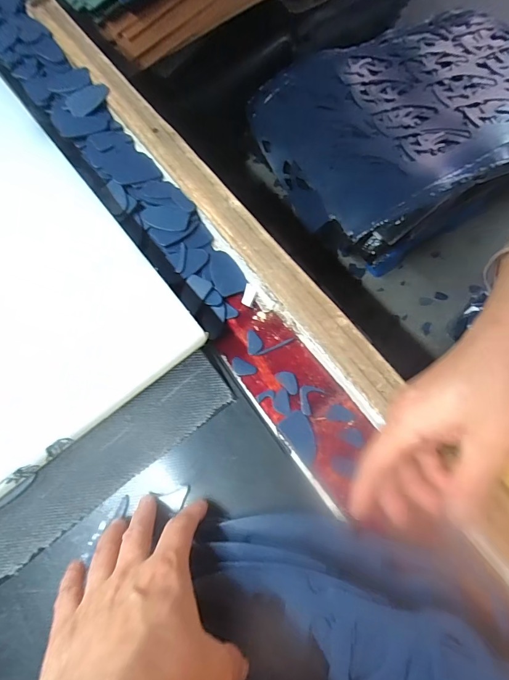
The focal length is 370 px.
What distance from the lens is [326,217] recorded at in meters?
1.15

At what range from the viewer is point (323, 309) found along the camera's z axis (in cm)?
29.8

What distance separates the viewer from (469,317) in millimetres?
1176

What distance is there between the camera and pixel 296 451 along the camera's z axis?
284mm

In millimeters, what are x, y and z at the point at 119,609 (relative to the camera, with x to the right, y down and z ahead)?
(-62, 123, 168)

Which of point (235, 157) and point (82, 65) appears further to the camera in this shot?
point (235, 157)

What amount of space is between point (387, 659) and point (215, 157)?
5.392 ft

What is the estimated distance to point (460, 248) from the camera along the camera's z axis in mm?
1493

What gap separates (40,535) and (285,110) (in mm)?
1392

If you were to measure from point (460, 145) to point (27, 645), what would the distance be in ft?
4.71

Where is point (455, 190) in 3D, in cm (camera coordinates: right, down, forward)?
(59.2, -44.1, 107.8)

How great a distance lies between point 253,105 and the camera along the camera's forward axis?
4.272 ft

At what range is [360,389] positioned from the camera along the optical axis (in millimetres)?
277

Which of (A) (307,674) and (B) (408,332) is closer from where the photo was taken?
(A) (307,674)

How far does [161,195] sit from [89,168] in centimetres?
8.0

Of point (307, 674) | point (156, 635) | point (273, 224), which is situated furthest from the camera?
point (273, 224)

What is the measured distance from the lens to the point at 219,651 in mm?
168

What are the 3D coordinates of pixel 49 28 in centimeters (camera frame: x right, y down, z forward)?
(-24.0, -36.5, 42.8)

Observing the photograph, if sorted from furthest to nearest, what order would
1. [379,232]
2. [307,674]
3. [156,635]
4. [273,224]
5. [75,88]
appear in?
[273,224] → [379,232] → [75,88] → [307,674] → [156,635]

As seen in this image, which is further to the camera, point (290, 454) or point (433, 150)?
point (433, 150)

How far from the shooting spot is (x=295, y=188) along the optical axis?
1244 mm

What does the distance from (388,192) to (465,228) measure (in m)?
0.57

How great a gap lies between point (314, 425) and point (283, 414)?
26 mm
